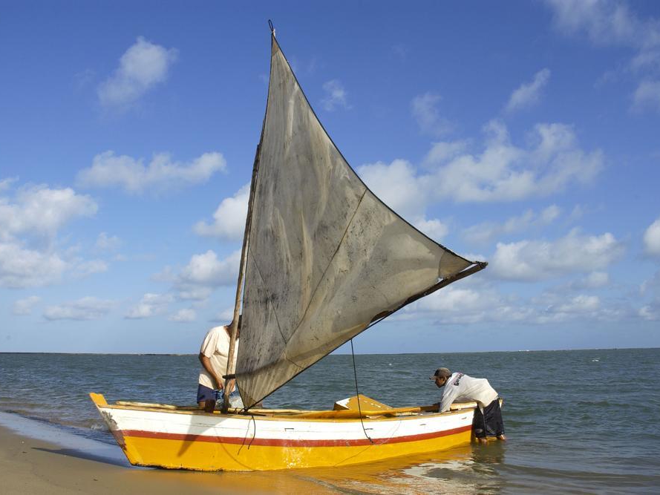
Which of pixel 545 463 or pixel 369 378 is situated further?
pixel 369 378

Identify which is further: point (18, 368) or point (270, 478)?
point (18, 368)

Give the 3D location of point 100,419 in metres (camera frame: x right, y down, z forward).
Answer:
(-6.63, 4.98, 15.81)

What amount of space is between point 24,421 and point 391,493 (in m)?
11.3

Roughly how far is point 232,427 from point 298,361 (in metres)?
1.48

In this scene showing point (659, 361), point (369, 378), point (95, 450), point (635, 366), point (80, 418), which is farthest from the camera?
point (659, 361)

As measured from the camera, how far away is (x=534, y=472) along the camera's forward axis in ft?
33.1

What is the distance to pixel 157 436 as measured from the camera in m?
8.01

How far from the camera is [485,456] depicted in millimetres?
11336

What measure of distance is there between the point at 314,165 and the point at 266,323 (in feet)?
8.08

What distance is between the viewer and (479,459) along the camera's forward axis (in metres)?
11.0

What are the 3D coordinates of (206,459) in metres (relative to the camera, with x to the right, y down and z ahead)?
(-1.86, 3.19, 8.23)

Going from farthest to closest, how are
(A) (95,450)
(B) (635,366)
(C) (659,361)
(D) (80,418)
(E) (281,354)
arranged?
1. (C) (659,361)
2. (B) (635,366)
3. (D) (80,418)
4. (A) (95,450)
5. (E) (281,354)

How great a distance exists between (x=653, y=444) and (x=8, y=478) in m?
13.3

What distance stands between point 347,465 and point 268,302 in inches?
135

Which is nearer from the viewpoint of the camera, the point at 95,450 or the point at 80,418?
the point at 95,450

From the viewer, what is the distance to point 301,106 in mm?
8416

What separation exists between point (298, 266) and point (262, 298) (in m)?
0.74

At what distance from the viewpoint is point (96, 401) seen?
7968mm

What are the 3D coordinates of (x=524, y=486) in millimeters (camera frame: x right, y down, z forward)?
(3168, 3896, 9015)

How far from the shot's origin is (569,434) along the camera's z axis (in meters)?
14.4

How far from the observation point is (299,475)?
8.52 metres

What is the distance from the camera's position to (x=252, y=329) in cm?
814
